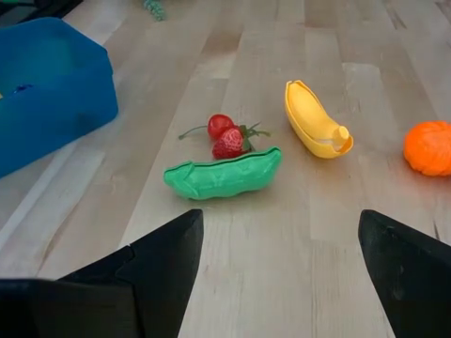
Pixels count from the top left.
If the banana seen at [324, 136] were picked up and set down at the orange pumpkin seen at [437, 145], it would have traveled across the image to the right.
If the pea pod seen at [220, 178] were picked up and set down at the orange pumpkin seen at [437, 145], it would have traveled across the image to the right.
